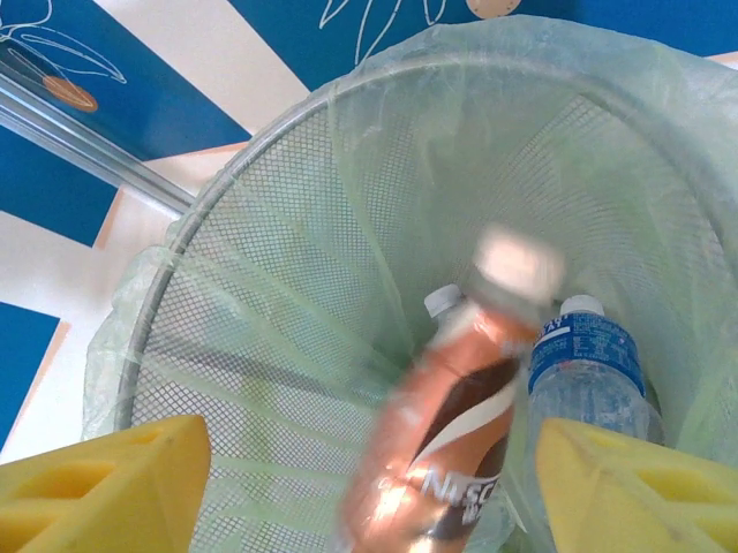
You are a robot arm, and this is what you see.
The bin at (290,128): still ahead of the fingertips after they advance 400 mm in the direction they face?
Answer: No
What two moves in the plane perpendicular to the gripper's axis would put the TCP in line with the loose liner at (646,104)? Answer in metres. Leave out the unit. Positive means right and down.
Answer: [0.079, -0.058]
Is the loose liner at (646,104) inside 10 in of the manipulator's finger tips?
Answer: Yes
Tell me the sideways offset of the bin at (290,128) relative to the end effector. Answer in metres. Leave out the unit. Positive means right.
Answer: -0.044
